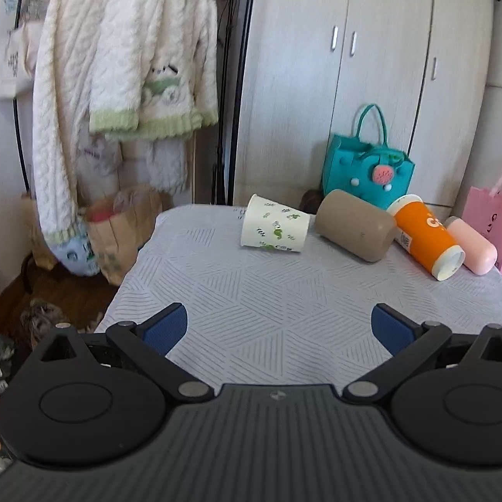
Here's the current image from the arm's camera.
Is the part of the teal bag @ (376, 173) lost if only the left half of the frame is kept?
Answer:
yes
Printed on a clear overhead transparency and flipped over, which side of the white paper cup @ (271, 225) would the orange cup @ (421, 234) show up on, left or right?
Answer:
left
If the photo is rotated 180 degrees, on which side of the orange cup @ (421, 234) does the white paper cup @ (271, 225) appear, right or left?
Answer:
right
